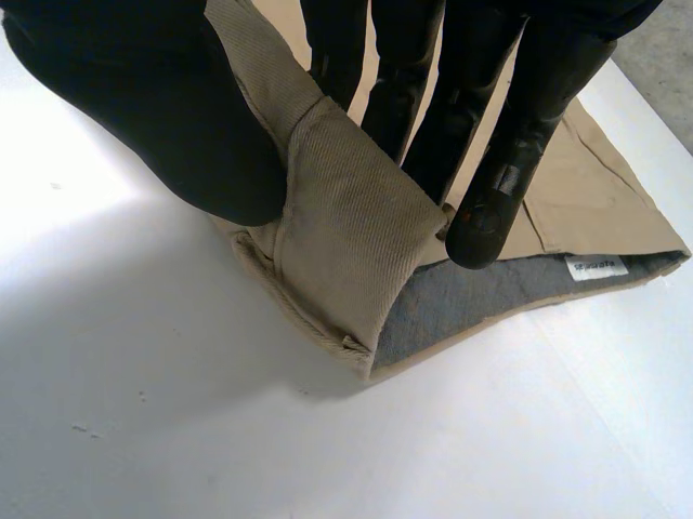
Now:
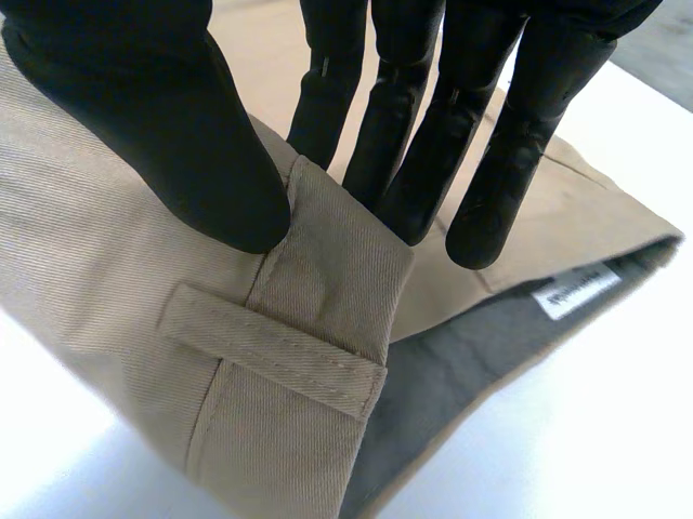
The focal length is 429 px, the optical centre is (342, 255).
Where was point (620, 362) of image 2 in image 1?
[555, 342]
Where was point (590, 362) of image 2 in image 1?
[529, 338]
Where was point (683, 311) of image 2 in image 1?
[617, 305]
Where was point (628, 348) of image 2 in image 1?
[564, 331]
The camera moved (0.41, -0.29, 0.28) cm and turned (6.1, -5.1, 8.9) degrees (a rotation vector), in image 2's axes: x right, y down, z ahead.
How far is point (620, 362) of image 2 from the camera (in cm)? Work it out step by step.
Match in image 1: (555, 342)
Lens distortion: small
With the camera's turn undone = (555, 342) rotated by (-6.1, 5.1, -8.9) degrees = (627, 356)
Disparity in x = 627 - 620 = 7 px, too small to triangulate
Depth by eye ≈ 21.3 cm
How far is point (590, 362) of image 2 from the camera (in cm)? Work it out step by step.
Match in image 1: (529, 338)
Lens distortion: small
With the camera's turn undone = (529, 338) rotated by (-6.1, 5.1, -8.9) degrees = (597, 356)
Disparity in x = 597 - 590 = 7 px, too small to triangulate
Depth by eye ≈ 20.6 cm
